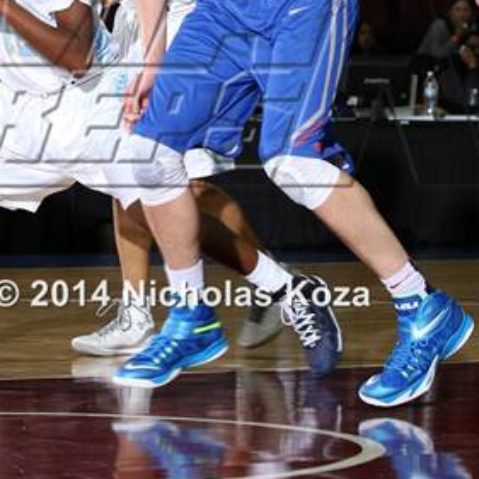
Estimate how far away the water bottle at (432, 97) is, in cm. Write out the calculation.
Edge pixels: (430, 70), (431, 118)
Actual size ≈ 31.7 cm
Size in the image = sqrt((431 - 430)^2 + (118 - 70)^2) = 48 px
Focal length ≈ 1870 px
Distance from the camera = focal length * actual size / size in the image = 1870 * 31.7 / 48 = 1235.0 cm
